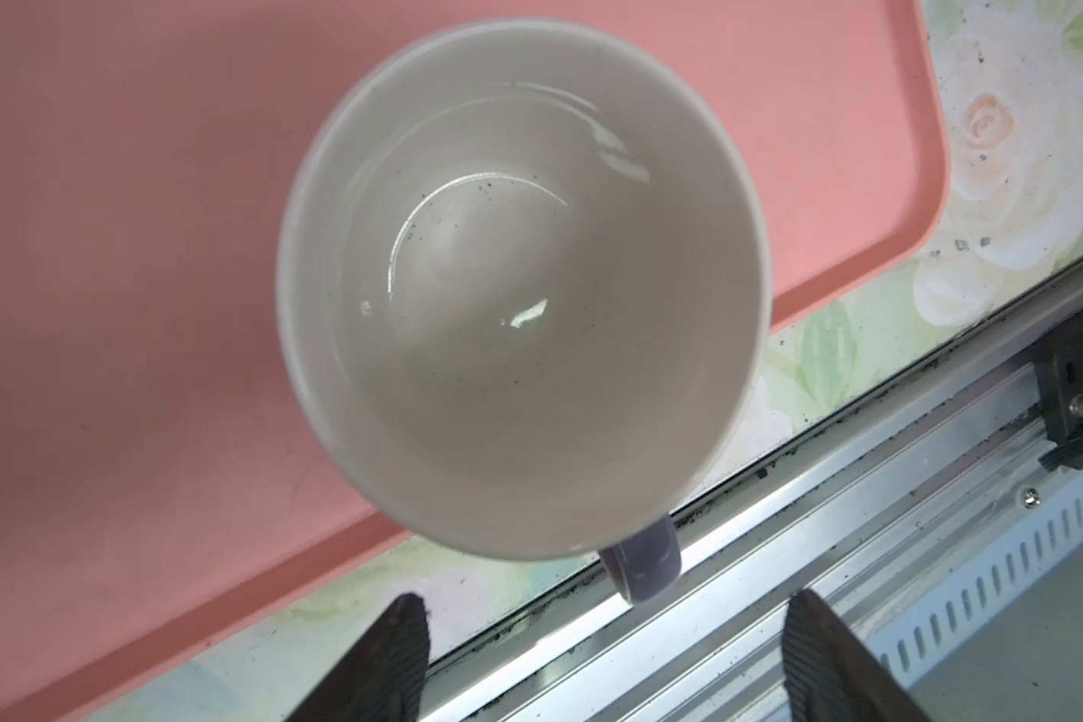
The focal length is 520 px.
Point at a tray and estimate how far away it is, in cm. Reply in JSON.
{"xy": [89, 124], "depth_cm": 13.5}
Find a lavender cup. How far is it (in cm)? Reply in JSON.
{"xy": [521, 286], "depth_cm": 16.6}
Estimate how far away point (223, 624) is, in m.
0.151
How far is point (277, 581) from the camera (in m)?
0.157
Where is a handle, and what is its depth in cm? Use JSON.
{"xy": [644, 564], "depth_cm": 11.8}
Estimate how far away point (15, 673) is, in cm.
14.1
